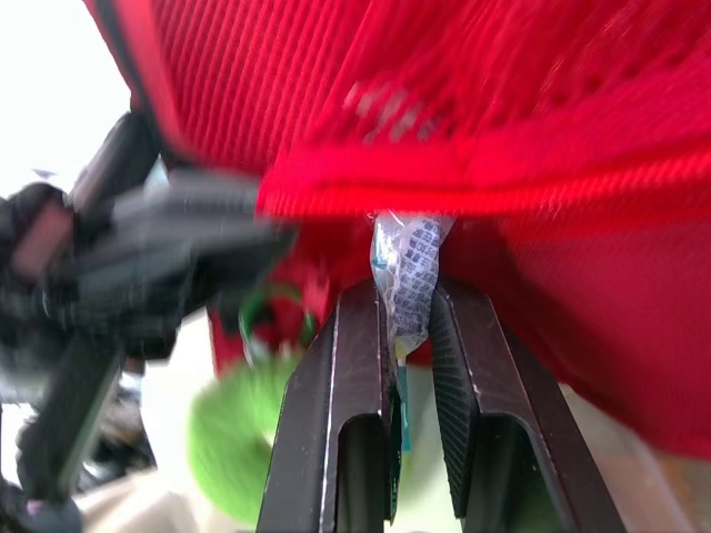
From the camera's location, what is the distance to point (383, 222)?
3.15 inches

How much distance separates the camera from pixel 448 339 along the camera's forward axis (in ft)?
0.229

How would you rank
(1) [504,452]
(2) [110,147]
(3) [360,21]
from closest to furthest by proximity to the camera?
1. (1) [504,452]
2. (3) [360,21]
3. (2) [110,147]

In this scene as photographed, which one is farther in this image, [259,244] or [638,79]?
[259,244]

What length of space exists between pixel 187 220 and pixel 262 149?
0.076 ft

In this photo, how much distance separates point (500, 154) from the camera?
0.070m

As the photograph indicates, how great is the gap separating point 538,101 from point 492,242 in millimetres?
31

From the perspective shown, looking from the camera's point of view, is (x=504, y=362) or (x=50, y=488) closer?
(x=504, y=362)

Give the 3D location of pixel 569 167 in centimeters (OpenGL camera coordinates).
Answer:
(3.3, 1.5, -6.6)

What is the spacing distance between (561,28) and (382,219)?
41 millimetres

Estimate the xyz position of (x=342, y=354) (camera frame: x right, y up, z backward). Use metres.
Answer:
(-0.002, -0.013, -0.066)

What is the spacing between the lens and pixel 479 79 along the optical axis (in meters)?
0.075

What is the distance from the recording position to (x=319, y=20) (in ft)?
0.273

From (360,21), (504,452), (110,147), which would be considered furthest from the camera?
(110,147)

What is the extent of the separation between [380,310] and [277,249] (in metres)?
0.028

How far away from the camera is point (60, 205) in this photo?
0.375 ft

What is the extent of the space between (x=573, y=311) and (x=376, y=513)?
0.052 metres

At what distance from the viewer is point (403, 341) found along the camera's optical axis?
3.34 inches

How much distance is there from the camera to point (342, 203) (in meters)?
0.078

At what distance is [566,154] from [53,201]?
4.81 inches

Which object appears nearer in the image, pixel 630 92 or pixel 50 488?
pixel 630 92

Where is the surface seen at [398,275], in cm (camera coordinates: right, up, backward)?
(0.8, -0.2, -7.8)

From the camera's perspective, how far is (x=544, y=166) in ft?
0.216
